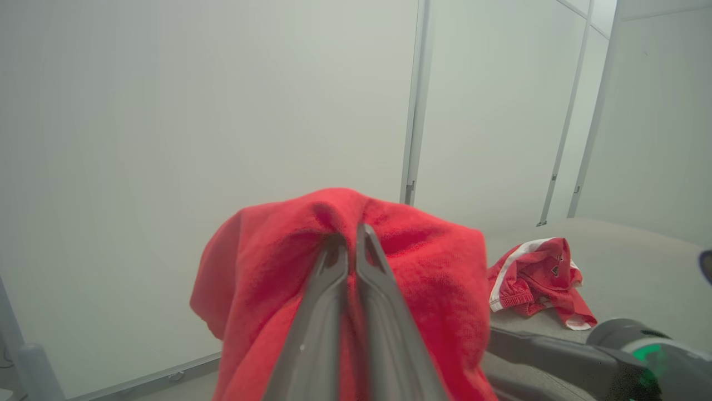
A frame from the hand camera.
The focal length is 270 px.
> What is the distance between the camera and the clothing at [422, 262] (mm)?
88
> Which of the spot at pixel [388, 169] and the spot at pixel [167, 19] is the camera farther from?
spot at pixel [388, 169]
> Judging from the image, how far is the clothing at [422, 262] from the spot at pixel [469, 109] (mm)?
1045
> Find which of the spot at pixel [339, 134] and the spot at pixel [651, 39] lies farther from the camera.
spot at pixel [651, 39]
